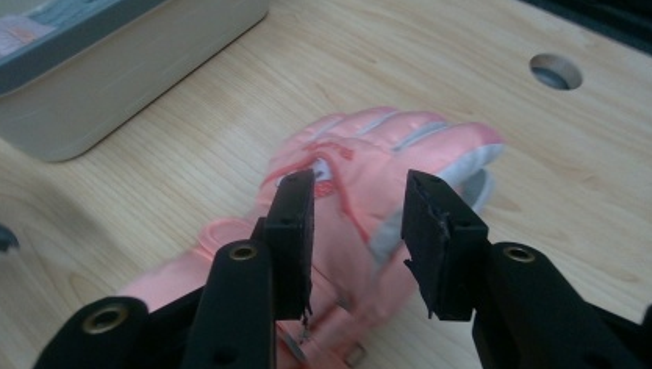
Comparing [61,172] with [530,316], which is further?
[61,172]

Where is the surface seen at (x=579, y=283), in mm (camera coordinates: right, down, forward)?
(168, 66, 224)

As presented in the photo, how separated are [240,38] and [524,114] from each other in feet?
0.879

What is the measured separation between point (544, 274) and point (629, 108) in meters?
0.346

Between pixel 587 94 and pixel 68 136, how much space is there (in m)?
0.428

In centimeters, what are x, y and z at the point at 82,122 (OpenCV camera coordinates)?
(-16.8, -4.3, 23.2)

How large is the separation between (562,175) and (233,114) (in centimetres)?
26.6

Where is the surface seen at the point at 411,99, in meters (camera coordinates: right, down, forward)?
(0.075, -0.074, 0.296)

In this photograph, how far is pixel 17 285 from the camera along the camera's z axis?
0.675 feet

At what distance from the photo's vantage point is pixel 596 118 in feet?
0.975

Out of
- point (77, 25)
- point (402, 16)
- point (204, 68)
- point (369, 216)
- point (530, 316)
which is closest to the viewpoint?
point (530, 316)

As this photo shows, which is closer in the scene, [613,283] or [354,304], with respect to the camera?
[354,304]

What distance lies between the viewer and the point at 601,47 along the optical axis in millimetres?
344

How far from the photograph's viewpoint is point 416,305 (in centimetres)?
21.2

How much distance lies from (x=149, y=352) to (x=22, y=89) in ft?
0.686

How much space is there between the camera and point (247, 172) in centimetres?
25.2

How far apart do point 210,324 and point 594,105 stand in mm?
374

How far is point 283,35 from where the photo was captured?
1.074ft

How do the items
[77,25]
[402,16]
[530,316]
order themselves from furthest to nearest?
1. [402,16]
2. [77,25]
3. [530,316]

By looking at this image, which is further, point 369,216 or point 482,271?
point 369,216

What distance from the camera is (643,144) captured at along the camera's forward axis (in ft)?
0.935

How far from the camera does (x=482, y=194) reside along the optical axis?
21.5 cm

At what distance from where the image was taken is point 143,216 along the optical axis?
231 mm
